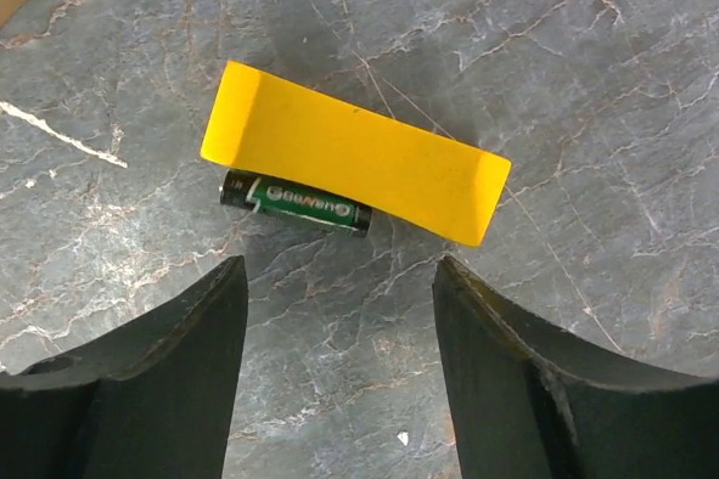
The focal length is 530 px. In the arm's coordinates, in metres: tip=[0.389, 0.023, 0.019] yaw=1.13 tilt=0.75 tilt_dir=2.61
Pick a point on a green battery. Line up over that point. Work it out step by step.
Green battery: at (296, 204)
Where the gripper would land: (338, 257)
Gap right in the image ≈ -0.012 m
Gap up in the image ≈ 0.019 m
Image right, in the arm's axes = (cos(yaw), sin(yaw)) = (cos(1.13), sin(1.13)) = (0.427, 0.904)
Image up, in the arm's axes = (-sin(yaw), cos(yaw)) = (-0.904, 0.427)
Move = gap right × image right + gap up × image up = -0.012 × (0.427, 0.904) + 0.019 × (-0.904, 0.427) = (-0.022, -0.003) m
Goal = tip + move = (0.389, 0.023) + (-0.022, -0.003) = (0.367, 0.020) m
Distance to move = √((-0.022)² + (-0.003)²) = 0.022 m
Lined up already (within 0.02 m)? 0.022 ≥ 0.02, so no
